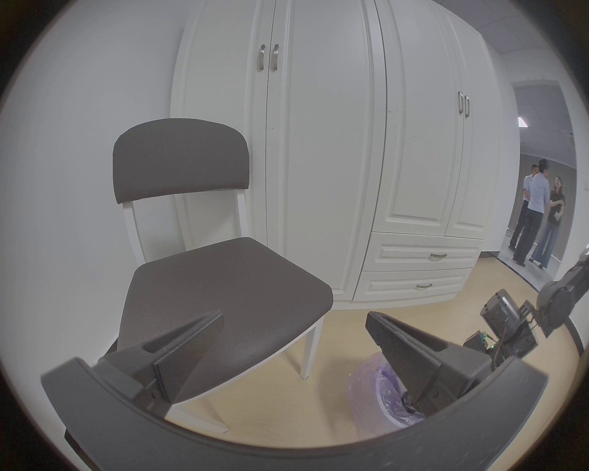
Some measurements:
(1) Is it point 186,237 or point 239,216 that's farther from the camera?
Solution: point 186,237
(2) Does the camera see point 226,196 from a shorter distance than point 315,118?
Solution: nope
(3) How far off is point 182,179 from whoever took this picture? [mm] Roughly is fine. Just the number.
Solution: 350
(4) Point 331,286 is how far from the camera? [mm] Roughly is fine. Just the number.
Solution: 692
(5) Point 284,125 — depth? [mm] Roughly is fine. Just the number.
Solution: 448
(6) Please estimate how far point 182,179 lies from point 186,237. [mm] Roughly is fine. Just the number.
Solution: 361
